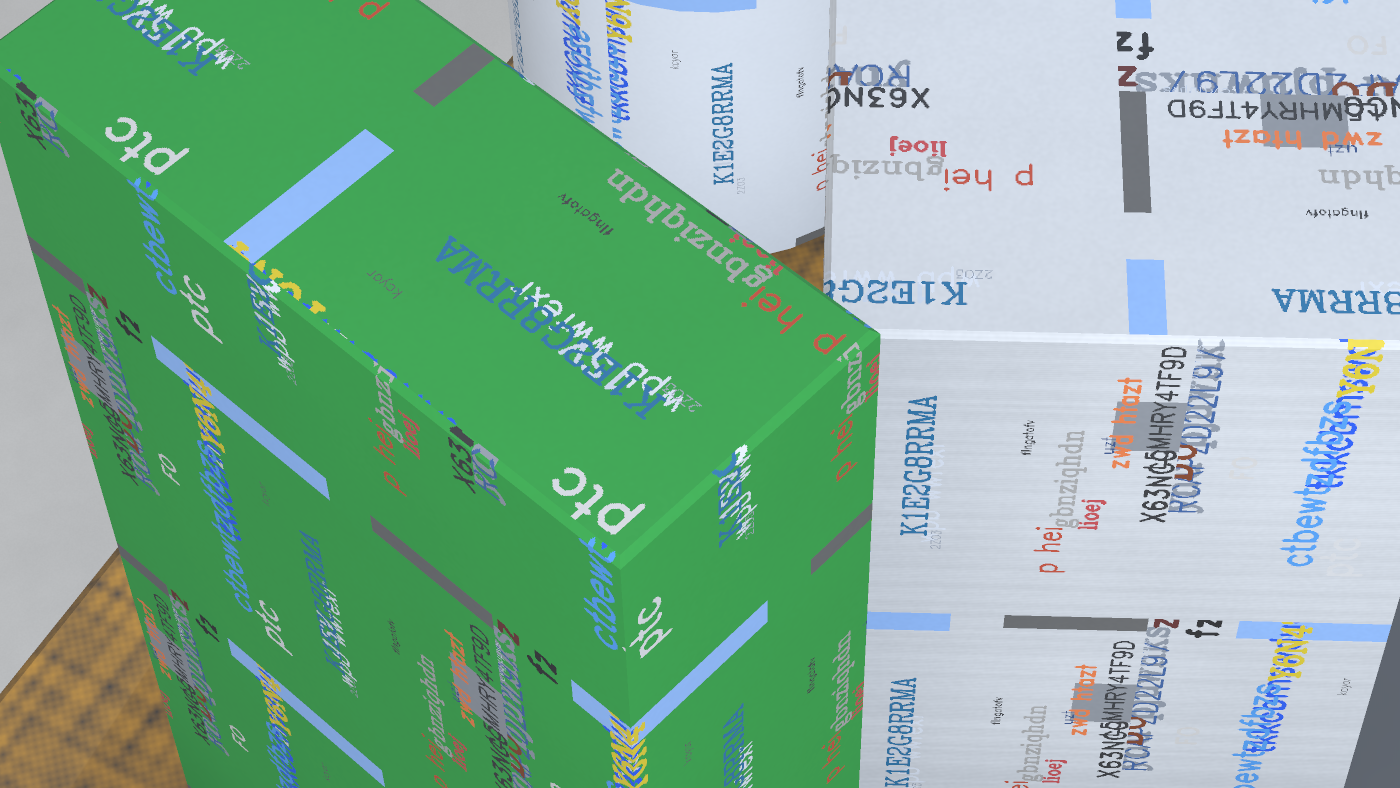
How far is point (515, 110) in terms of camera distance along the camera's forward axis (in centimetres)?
34.9

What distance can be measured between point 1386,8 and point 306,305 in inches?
5.86

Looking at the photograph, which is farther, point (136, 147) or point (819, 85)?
point (819, 85)

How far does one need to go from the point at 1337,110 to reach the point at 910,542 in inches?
2.92

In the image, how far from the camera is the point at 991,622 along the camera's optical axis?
0.434 metres

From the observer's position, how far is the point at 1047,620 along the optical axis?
43.3cm

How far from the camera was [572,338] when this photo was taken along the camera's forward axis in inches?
13.07

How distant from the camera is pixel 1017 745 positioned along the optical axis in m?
0.460

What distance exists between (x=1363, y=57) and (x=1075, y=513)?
65 millimetres

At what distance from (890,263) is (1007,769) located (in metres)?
0.104

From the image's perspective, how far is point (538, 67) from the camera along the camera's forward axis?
52.6 centimetres

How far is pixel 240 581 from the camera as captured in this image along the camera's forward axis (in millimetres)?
405

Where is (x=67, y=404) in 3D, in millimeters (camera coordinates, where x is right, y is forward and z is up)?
(-253, 1349, -4)

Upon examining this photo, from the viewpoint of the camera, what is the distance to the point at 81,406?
40.6 centimetres

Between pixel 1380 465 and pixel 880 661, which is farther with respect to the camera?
pixel 880 661

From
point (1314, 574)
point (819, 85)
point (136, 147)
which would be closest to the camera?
point (136, 147)

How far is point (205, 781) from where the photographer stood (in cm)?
47.7

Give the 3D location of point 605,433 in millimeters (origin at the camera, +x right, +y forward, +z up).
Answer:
(-9, 325, -4)

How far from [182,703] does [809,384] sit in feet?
0.526

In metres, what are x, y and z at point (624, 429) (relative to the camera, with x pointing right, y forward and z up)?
(-0.007, 0.326, -0.003)

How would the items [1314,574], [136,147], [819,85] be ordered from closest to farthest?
[136,147] < [1314,574] < [819,85]

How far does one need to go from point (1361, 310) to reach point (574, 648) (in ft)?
0.344
